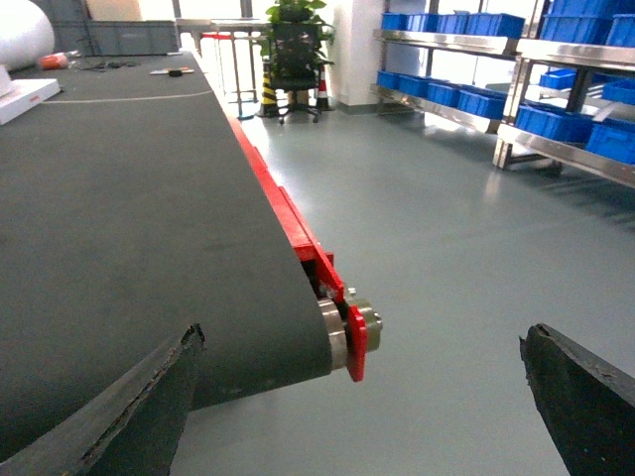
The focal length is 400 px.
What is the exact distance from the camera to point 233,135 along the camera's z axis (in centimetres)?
103.4

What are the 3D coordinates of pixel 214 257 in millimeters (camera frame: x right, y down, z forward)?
(-143, 14, 532)

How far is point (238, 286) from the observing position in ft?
1.57

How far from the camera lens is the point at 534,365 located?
97 mm

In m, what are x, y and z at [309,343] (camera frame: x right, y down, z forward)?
(-0.014, 0.103, 0.423)

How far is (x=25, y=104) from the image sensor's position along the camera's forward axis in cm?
124.7

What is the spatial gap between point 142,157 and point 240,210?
14.97 inches

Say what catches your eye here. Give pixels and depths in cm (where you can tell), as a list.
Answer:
- grey floor (446,228)
- metal end roller (336,334): 44.0 cm

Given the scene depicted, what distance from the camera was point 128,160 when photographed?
34.46 inches

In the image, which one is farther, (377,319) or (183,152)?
(183,152)

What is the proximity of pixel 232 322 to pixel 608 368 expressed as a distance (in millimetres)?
378

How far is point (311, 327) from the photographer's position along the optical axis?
43.1 cm

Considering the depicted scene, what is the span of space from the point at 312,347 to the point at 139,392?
35.9cm

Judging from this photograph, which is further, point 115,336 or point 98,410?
point 115,336

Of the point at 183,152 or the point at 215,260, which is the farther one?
the point at 183,152

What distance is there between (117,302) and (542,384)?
1.491 ft

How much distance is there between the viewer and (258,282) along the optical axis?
1.588 feet

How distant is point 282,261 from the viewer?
52.4 cm
